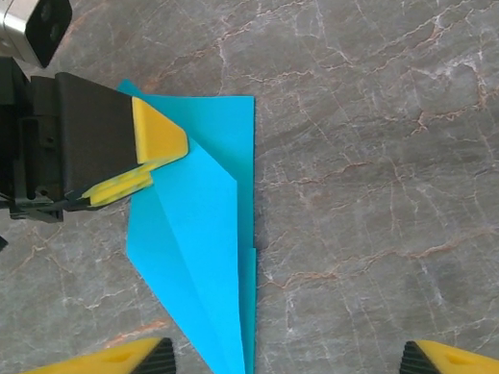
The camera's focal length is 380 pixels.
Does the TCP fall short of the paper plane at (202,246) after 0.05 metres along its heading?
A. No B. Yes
B
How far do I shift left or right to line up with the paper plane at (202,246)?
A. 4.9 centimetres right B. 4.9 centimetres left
B
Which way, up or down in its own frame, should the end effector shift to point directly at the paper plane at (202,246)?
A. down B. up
A
